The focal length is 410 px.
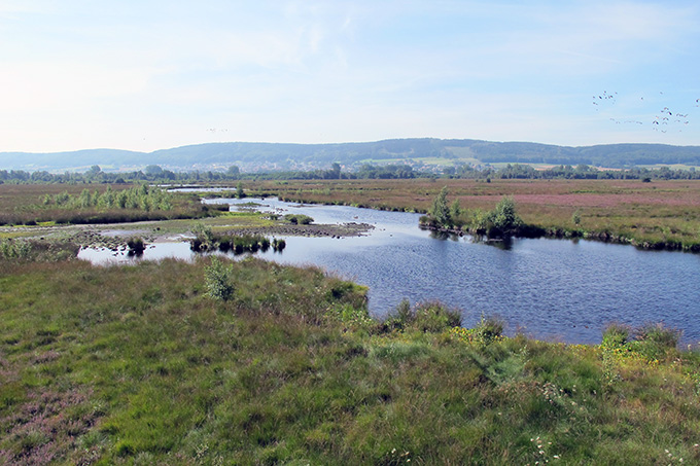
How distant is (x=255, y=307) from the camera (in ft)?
51.3

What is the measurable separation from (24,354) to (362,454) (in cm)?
937

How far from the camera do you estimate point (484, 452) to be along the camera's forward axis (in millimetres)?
6895

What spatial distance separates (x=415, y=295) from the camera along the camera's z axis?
75.8 ft

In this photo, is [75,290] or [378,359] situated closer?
[378,359]

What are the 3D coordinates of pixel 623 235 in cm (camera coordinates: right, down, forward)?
(2816, 21, 4250)

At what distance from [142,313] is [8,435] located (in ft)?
23.5

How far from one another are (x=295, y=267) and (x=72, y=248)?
69.5 ft

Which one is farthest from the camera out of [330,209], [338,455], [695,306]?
[330,209]

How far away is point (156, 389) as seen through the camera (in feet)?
29.1

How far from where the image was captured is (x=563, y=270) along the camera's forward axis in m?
30.3

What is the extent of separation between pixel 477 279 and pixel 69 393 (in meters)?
23.7

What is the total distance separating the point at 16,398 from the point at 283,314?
7606 millimetres

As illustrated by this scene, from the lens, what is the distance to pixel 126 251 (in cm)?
3688

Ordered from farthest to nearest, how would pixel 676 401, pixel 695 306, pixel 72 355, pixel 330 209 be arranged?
pixel 330 209
pixel 695 306
pixel 72 355
pixel 676 401

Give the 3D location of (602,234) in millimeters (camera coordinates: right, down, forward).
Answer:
(27284, 111, 44531)

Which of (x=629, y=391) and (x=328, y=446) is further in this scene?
(x=629, y=391)

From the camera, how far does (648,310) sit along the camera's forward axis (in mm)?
21406

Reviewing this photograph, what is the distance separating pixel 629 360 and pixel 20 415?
1583cm

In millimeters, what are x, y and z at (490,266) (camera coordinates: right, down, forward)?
(10635, 2571, 31219)

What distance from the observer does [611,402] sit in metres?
8.79

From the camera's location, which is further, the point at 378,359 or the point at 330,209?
the point at 330,209

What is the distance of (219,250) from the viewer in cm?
3916
